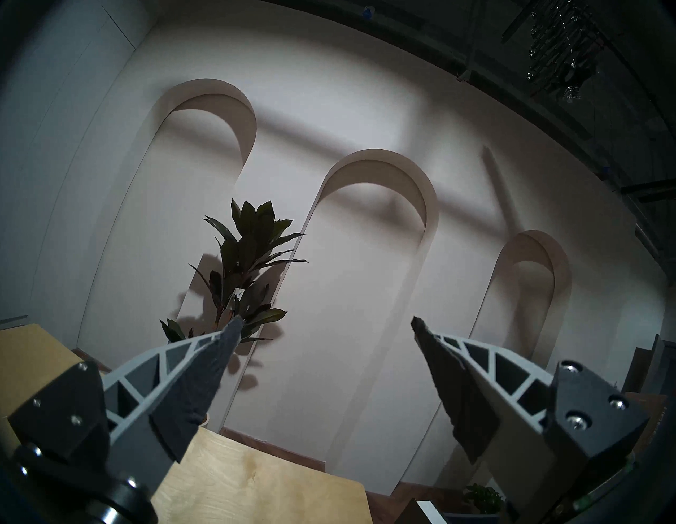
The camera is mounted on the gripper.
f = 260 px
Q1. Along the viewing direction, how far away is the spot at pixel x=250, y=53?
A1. Approximately 1.54 meters

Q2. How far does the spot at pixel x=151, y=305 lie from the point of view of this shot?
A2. Approximately 1.61 meters

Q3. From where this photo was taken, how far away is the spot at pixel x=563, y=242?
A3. Approximately 1.78 meters

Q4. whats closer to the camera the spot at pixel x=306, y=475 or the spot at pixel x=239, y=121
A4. The spot at pixel x=306, y=475

